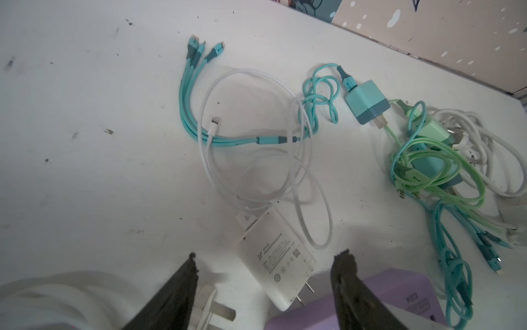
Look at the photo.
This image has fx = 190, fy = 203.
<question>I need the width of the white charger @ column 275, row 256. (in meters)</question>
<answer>roughly 0.062 m</answer>
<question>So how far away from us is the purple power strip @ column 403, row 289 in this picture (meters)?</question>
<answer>0.167 m, roughly.</answer>
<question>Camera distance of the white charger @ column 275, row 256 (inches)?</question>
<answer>Approximately 5.9 in.</answer>
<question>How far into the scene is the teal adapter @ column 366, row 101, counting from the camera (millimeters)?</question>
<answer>Somewhere near 242 mm.</answer>
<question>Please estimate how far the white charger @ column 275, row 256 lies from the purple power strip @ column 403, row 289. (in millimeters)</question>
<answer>About 124 mm, straight-line.</answer>
